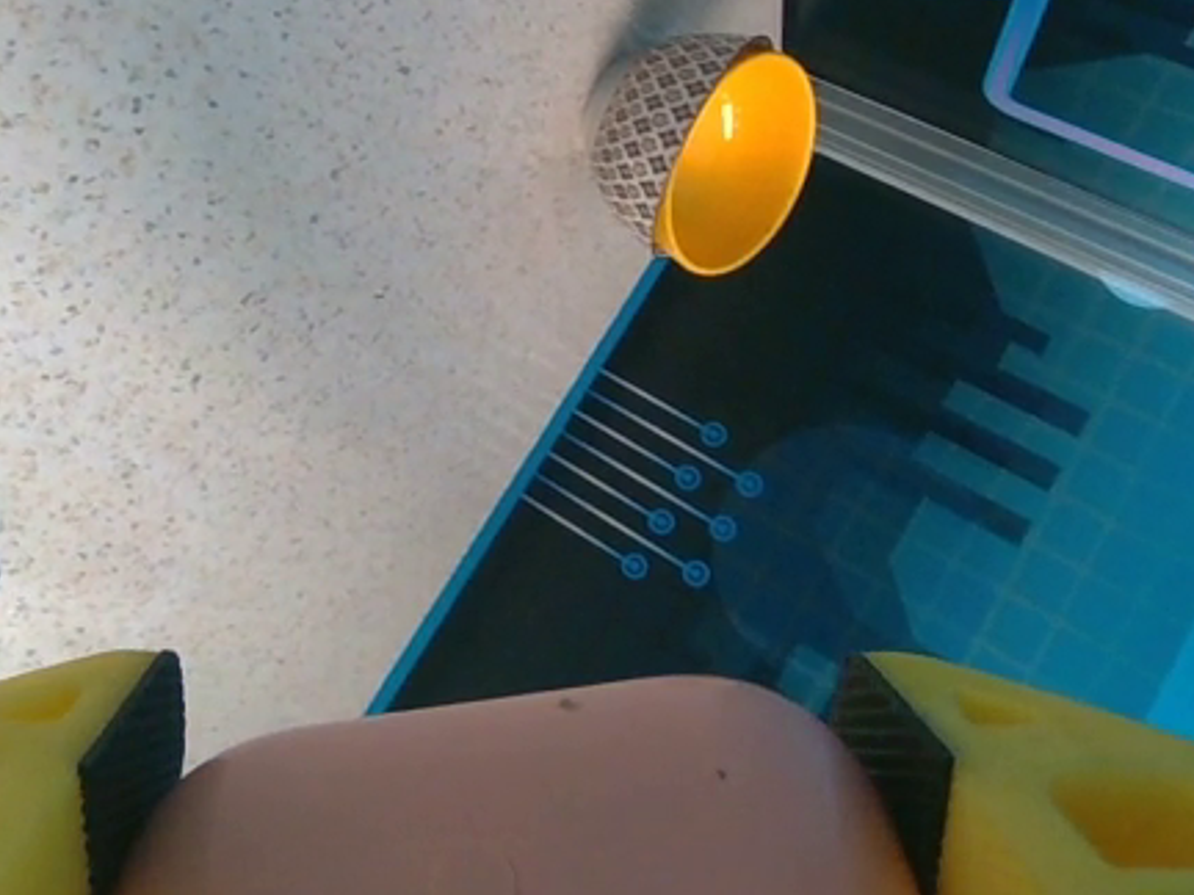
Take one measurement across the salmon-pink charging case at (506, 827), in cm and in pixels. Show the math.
Physical size: about 5.2 cm
Edges: (156, 827), (888, 827)
Apparent size = 888 - 156 = 732 px
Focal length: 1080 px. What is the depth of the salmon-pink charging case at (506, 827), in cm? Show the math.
Depth = focal length * physical size / apparent size = 1080 * 5.2 / 732 = 7.7 cm
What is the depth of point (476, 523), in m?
0.705
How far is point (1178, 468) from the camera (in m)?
0.700
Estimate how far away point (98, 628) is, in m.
0.383
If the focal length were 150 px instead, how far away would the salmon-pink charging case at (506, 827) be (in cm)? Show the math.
Depth = focal length * physical size / apparent size = 150 * 5.2 / 732 = 1.1 cm
